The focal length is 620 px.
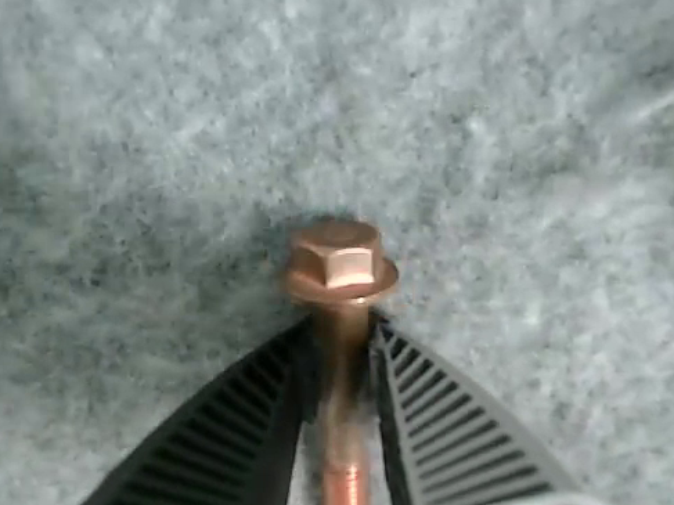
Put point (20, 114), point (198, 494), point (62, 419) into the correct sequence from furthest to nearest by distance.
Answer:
1. point (62, 419)
2. point (20, 114)
3. point (198, 494)

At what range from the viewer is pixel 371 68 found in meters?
0.100

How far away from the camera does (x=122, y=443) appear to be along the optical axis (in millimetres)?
130

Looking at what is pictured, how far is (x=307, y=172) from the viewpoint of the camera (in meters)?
0.107

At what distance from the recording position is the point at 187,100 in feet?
0.344

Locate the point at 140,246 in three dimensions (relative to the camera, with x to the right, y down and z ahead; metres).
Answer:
(-0.036, -0.001, 0.115)

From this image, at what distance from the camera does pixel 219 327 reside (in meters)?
0.119

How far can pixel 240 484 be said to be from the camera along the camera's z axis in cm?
8.9

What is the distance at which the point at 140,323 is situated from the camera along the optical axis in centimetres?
12.0

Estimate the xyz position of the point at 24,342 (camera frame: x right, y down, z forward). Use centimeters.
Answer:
(-6.1, 1.8, 12.4)

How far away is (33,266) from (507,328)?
3.48 inches

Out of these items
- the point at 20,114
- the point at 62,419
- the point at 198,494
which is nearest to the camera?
the point at 198,494

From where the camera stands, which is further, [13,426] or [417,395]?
[13,426]

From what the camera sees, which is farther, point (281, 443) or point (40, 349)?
point (40, 349)

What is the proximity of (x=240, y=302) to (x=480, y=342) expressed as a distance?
45mm

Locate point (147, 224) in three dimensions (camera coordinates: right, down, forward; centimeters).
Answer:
(-3.4, -0.5, 11.3)

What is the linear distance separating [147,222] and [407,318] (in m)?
0.050

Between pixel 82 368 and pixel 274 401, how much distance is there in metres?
0.045

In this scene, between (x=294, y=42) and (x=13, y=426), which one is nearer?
(x=294, y=42)

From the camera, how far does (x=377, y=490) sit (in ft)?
0.417

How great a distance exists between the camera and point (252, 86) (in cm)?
10.3

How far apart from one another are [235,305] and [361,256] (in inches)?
1.18
